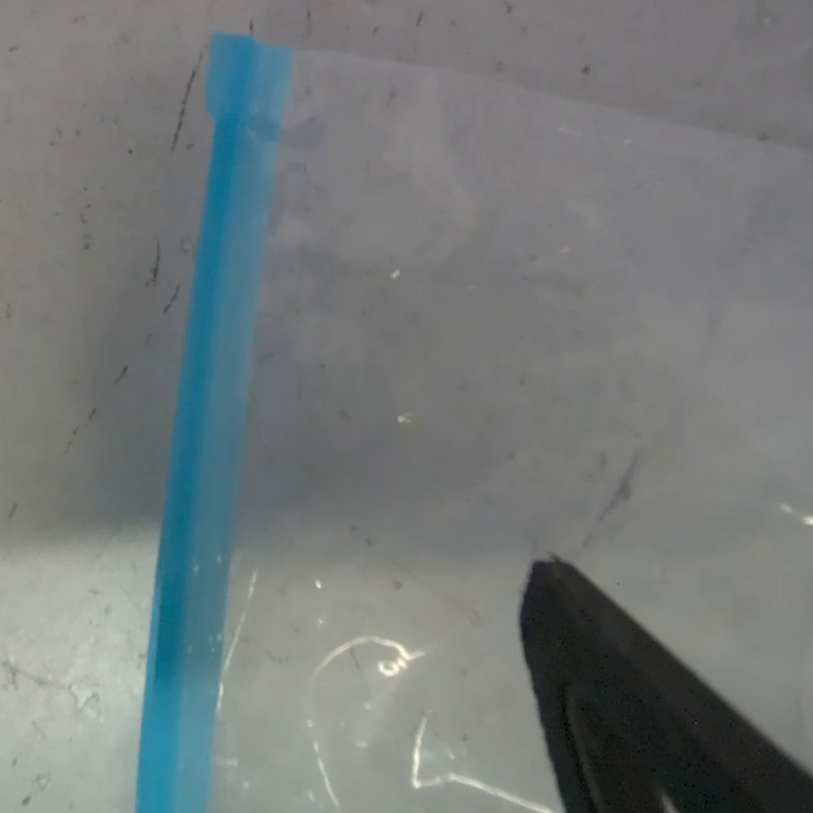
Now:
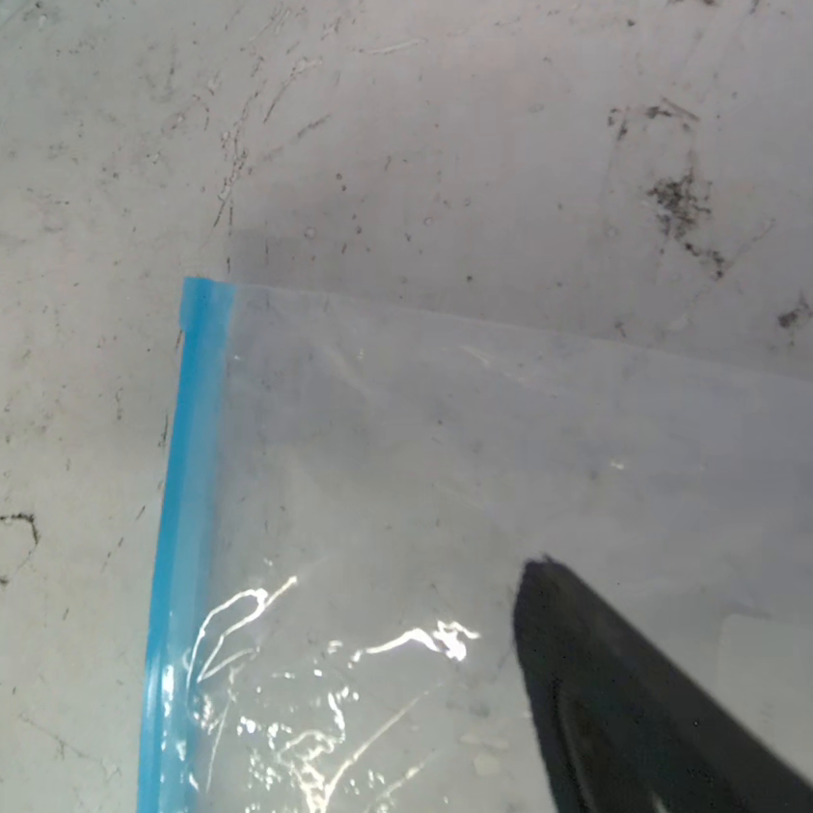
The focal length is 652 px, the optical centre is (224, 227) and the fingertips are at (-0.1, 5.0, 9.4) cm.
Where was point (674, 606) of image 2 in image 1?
[786, 470]
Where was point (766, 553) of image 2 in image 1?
out of view
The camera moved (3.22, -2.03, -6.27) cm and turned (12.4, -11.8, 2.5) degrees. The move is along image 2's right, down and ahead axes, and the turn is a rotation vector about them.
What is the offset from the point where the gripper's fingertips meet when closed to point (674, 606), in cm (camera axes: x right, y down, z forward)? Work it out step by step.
Same point in image 1: (786, 470)
Lens distortion: small
Without the rotation = (786, 470) rotated by (-12.4, 11.8, -2.5) degrees = (1204, 705)
Parallax in x = 1204 - 674 = 530 px
Pixels from centre = 1204 - 224 = 980 px
Depth = (focal length · move right - pixels from centre · move ahead) / parallax = (652 · 3.22 - 980 · (-6.27)) / 530 = (2099.44 - (-6144.6)) / 530 = 8244.04 / 530 = 15.6 cm
Right of the camera ≈ 10.8 cm
Down from the camera ≈ 8.6 cm
From the fingertips = (right, down, depth) - fingertips = (10.8, 8.6, 15.6) - (-0.1, 5.0, 9.4) = (10.9, 3.6, 6.2) cm
Between the fingers? no
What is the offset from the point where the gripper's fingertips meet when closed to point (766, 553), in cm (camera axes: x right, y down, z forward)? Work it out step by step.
Same point in image 1: out of view, so can't triangulate
Depth by eye ≈ 15.5 cm
Right of the camera ≈ 12.9 cm
Down from the camera ≈ 7.3 cm
From the fingertips = (right, down, depth) - fingertips = (12.9, 7.3, 15.5) - (-0.1, 5.0, 9.4) = (13.0, 2.3, 6.1) cm
Between the fingers? no
